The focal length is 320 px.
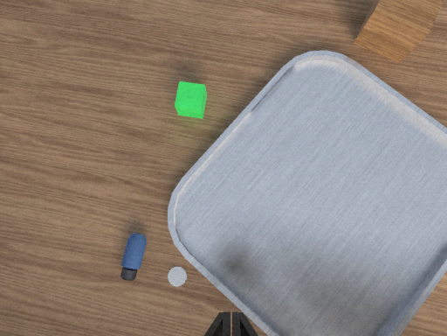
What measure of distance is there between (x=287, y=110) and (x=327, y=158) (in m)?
0.08

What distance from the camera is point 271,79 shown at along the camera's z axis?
0.41m

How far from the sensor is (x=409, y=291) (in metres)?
0.36

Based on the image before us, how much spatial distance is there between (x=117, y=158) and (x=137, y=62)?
5.21 inches

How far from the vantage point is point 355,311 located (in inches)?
13.99

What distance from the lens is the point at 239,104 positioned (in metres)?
0.41

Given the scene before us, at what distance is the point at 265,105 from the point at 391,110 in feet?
0.52

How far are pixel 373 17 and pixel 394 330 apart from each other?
13.72 inches

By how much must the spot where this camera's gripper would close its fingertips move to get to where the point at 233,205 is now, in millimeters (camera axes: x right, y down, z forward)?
(9, -23, 239)

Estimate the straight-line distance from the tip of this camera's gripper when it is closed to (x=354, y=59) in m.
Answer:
0.39

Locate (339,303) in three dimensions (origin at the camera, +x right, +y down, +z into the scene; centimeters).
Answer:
(13.1, 15.1, 35.7)

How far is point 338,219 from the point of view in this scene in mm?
375

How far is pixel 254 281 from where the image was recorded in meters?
0.36

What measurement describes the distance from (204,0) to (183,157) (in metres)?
0.22

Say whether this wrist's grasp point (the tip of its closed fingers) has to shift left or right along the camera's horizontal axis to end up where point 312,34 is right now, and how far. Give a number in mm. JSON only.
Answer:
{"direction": "right", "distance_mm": 116}

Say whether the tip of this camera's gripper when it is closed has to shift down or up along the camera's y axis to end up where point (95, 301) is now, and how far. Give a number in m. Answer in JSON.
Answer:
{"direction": "down", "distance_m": 0.086}

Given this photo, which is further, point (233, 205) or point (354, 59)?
point (354, 59)

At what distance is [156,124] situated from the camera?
1.335 feet

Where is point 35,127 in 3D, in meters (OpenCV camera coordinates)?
(-0.241, -0.052, 0.410)

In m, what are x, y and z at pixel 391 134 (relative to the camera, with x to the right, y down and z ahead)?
(0.208, -0.042, 0.393)

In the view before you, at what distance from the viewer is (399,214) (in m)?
0.37

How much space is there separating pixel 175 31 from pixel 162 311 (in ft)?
1.16

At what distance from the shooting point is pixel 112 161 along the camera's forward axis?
1.309ft

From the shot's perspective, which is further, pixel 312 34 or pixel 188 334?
pixel 312 34

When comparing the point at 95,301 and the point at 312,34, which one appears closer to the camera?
the point at 95,301
